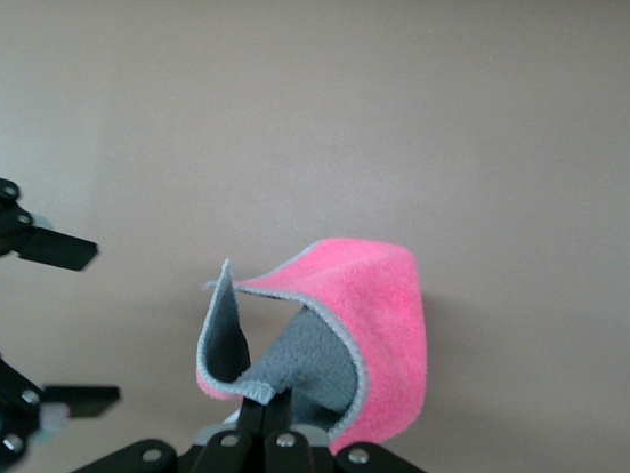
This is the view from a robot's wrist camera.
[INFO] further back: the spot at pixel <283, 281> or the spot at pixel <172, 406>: The spot at pixel <172, 406>
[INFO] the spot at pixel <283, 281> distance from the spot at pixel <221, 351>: 3.9 centimeters
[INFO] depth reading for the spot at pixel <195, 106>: 54.2 centimeters
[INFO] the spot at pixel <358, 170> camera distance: 49.1 centimeters
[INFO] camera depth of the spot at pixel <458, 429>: 43.9 centimeters
